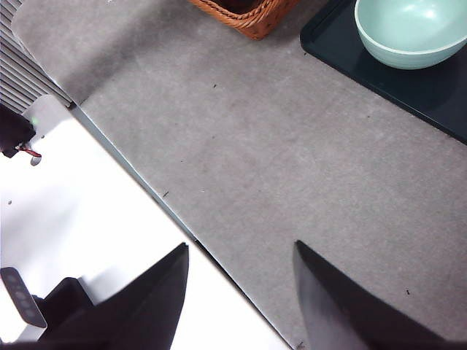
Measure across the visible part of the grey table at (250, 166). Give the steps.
Actual size ≈ 25.4 cm
Edge pixels: (185, 226), (347, 78)
Size in the image = sqrt((347 - 185)^2 + (226 - 78)^2) = 219 px
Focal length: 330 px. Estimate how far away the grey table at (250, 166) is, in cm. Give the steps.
Depth = focal length * actual size / size in the image = 330 * 25.4 / 219 = 38.3 cm
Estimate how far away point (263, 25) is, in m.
0.410
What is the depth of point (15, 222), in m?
0.448
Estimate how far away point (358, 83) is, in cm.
37.8
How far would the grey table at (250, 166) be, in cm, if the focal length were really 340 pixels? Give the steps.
Depth = focal length * actual size / size in the image = 340 * 25.4 / 219 = 39.4 cm
